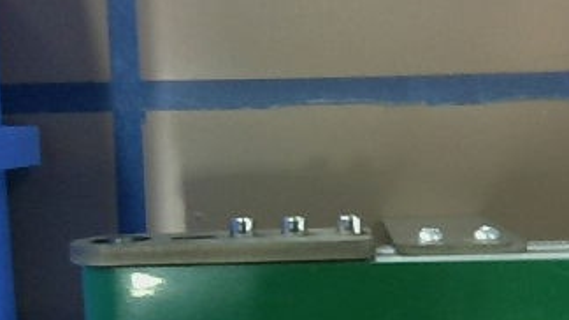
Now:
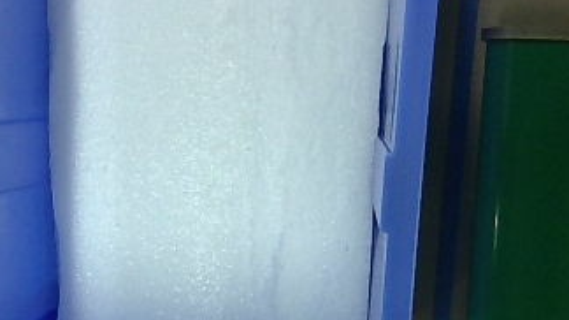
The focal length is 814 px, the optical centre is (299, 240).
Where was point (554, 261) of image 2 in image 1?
out of view
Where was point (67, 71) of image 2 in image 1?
out of view
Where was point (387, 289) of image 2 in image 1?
out of view
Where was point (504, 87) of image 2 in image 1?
out of view
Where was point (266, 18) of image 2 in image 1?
out of view
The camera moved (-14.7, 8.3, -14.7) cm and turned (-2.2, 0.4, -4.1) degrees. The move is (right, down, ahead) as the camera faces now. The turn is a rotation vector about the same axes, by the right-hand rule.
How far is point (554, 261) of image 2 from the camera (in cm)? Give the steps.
In image 1: out of view, so can't triangulate
Depth by eye ≈ 37.2 cm
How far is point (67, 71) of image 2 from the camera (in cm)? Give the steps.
In image 1: out of view, so can't triangulate
Depth by eye ≈ 41.3 cm
